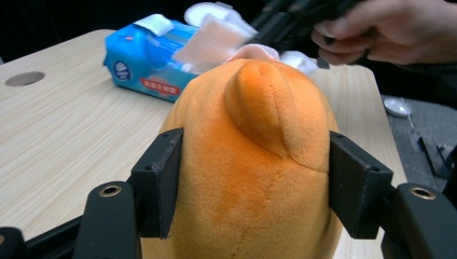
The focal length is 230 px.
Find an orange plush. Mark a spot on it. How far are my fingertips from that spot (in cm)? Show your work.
Where the fingertips would meet: pixel (248, 145), depth ≈ 11.4 cm
Orange plush: pixel (252, 113), depth ≈ 7.8 cm
Ahead = object depth - fingertip depth = 7.8 - 11.4 = -3.6 cm
Right of the fingertips ≈ -0.1 cm
Down from the fingertips ≈ -1.3 cm
Total distance = √(ahead² + right² + down²) = √((-3.6)² + (-0.1)² + (-1.3)²) = 3.8 cm
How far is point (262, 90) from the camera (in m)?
0.077
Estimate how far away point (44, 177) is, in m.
0.213
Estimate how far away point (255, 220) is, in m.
0.073
